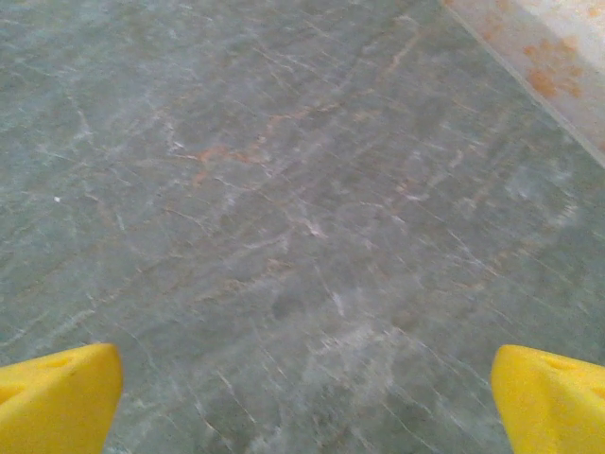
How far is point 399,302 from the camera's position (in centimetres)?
17.9

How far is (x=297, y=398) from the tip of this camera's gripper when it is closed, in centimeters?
8.0

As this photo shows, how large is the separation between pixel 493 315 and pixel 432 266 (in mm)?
36

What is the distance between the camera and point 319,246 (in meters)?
0.194

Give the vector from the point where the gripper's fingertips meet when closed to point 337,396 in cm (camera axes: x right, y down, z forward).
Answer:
(1.3, 4.0, 6.8)

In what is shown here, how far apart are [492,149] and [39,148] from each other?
0.277 metres

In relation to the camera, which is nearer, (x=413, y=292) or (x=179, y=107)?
(x=413, y=292)

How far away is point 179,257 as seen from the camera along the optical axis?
19.3 cm

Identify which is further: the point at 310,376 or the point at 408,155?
the point at 408,155

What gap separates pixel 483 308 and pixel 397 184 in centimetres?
7.8

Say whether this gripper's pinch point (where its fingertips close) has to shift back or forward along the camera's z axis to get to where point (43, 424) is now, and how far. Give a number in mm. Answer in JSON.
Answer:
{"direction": "back", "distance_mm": 26}

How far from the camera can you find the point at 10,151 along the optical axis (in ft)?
0.745

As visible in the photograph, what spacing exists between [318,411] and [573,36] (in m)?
0.303

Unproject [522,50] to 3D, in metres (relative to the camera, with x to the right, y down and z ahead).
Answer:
(0.173, -0.139, 0.293)

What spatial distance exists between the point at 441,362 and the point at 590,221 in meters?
0.115

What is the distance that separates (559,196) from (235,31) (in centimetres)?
24.2

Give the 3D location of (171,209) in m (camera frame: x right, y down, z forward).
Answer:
(-0.075, -0.008, 0.206)

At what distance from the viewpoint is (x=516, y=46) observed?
29.5 cm

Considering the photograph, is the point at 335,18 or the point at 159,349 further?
the point at 335,18

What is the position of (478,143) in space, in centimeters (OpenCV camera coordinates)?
(10.4, -4.9, 22.1)

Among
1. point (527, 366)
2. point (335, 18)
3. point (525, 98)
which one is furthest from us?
point (335, 18)

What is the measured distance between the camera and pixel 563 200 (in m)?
0.202

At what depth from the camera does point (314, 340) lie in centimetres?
17.2

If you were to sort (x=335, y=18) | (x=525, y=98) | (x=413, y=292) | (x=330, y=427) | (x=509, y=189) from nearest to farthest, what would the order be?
(x=330, y=427), (x=413, y=292), (x=509, y=189), (x=525, y=98), (x=335, y=18)

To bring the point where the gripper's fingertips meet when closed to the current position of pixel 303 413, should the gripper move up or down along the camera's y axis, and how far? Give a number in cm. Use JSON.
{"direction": "down", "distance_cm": 4.7}

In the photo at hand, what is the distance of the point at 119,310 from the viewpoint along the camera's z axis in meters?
0.181

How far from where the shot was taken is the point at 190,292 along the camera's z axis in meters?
0.184
